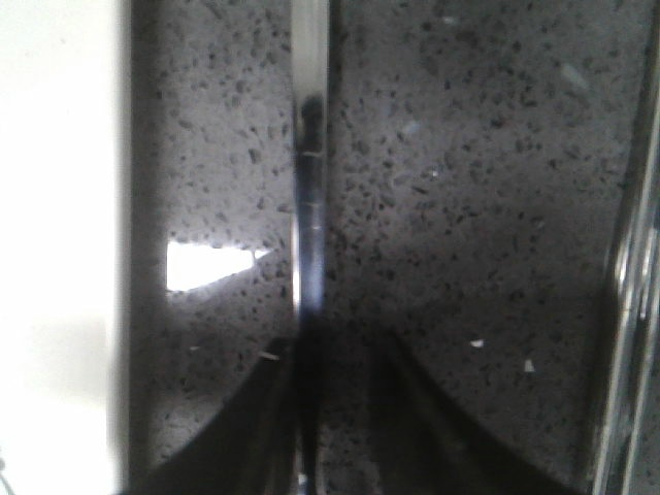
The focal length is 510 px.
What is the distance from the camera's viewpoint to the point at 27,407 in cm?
12.6

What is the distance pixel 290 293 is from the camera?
12.3 centimetres

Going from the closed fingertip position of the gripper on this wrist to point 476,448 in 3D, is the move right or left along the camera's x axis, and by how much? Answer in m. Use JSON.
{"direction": "right", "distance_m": 0.018}

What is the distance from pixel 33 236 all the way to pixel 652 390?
0.15 m

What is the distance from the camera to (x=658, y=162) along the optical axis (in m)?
0.12

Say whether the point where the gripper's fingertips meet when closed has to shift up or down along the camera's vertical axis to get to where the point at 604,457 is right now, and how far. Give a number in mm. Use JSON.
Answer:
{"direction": "down", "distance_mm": 24}

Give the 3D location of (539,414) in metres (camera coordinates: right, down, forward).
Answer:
(0.053, 0.044, 0.127)

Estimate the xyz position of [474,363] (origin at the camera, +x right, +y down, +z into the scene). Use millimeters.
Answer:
(36, 31, 126)

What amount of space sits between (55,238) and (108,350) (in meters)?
0.03

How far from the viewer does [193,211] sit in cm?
12.0

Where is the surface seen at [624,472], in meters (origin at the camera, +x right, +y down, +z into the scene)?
(0.075, 0.060, 0.129)

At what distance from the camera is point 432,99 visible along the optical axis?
11.6 centimetres

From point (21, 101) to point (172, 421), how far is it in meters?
0.08

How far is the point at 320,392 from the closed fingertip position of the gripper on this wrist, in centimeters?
1.3

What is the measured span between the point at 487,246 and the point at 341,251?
1.36 inches

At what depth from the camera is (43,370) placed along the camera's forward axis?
125 mm

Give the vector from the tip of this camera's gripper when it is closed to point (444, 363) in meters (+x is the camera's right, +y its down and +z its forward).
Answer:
(0.026, 0.000, 0.009)

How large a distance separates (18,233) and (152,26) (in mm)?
57

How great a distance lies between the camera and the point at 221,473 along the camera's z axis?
2.59 inches

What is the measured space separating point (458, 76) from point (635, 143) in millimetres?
44

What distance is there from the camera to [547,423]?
128 mm

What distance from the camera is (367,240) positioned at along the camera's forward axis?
0.12m
